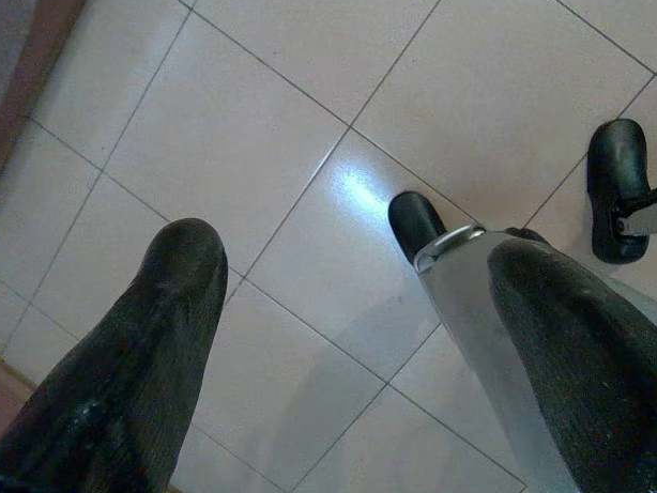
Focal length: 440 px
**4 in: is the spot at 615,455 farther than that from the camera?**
no

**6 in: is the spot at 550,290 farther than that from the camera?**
no

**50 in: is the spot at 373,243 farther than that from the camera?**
no

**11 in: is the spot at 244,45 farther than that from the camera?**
yes

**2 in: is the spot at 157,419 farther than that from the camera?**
yes

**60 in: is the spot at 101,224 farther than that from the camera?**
no

